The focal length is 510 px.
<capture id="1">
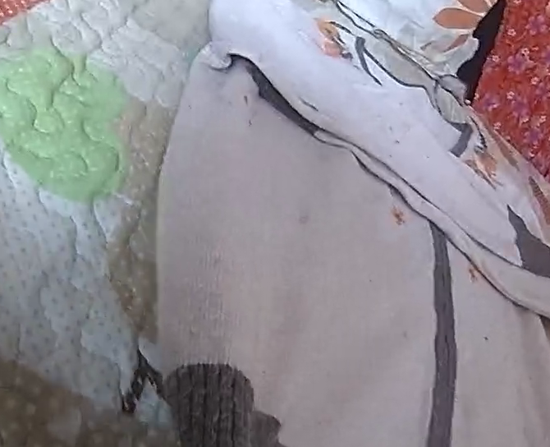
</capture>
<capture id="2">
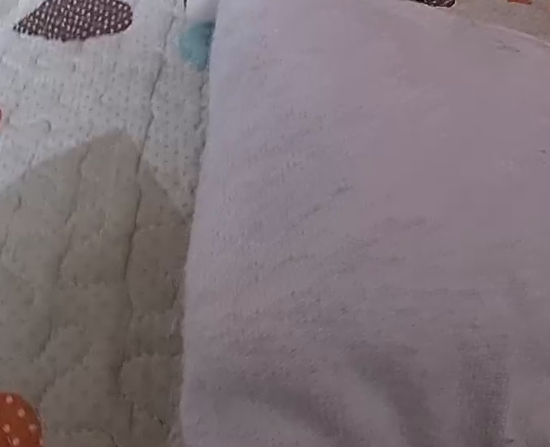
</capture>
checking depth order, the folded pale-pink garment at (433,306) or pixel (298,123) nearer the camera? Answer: The folded pale-pink garment at (433,306)
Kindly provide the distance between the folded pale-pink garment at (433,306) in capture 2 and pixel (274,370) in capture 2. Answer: 34mm
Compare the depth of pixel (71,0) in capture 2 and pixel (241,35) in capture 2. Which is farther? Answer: Pixel (71,0) in capture 2
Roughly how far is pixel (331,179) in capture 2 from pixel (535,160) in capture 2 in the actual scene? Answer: 67mm
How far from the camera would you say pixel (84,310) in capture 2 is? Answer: 140mm
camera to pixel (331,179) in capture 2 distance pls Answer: 109mm
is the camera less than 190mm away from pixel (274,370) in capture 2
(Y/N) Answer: Y
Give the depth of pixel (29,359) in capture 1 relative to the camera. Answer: 145mm
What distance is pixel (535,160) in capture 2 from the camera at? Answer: 131mm
